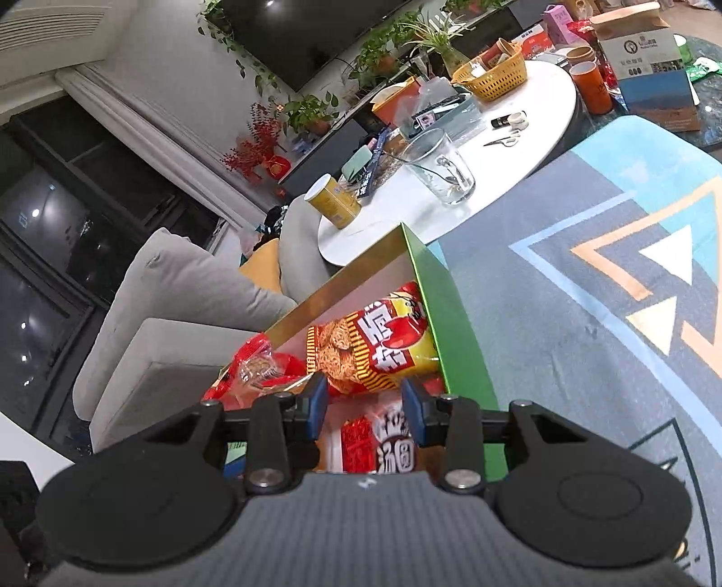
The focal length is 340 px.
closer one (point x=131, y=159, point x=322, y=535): point x=322, y=535
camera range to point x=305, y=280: 0.71 m
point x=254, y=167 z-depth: 2.11 m
